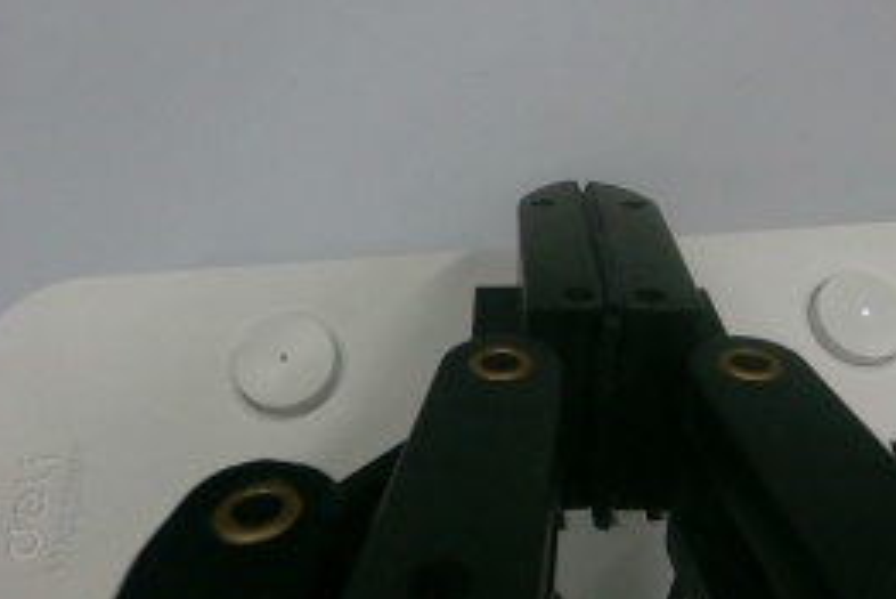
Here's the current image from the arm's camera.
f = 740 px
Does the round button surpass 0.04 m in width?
no
